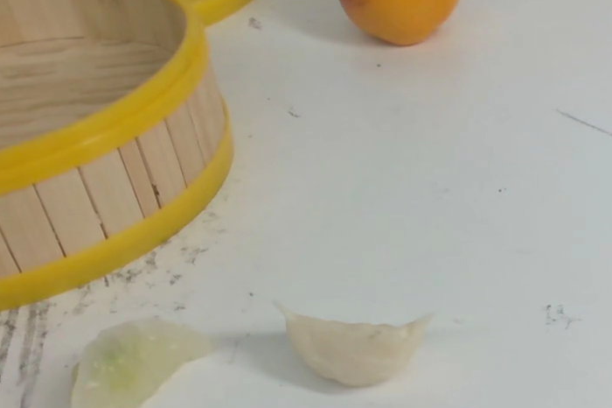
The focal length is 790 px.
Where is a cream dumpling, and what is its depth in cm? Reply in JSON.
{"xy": [352, 347], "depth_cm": 28.7}
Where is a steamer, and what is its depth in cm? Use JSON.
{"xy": [63, 203], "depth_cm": 32.8}
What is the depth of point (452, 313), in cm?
32.3
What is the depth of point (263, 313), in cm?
33.2
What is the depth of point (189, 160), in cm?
37.2
